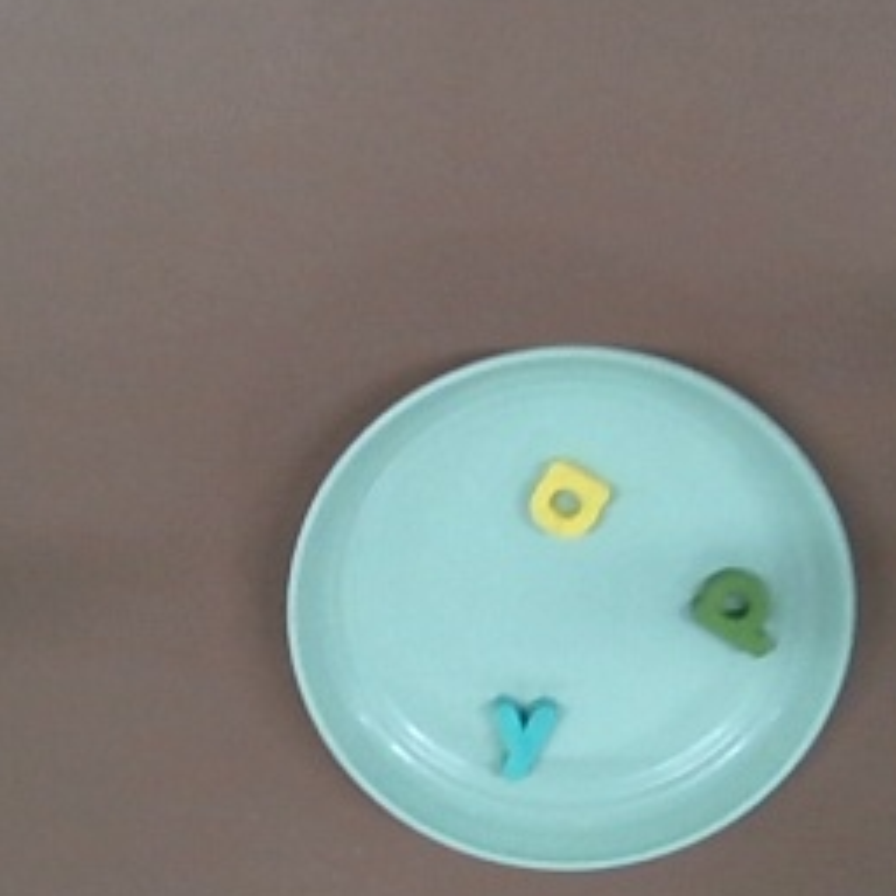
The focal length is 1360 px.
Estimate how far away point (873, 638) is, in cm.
50.3
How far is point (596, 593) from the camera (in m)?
0.495
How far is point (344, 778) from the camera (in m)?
0.526
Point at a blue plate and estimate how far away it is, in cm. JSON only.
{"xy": [442, 610], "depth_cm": 49.7}
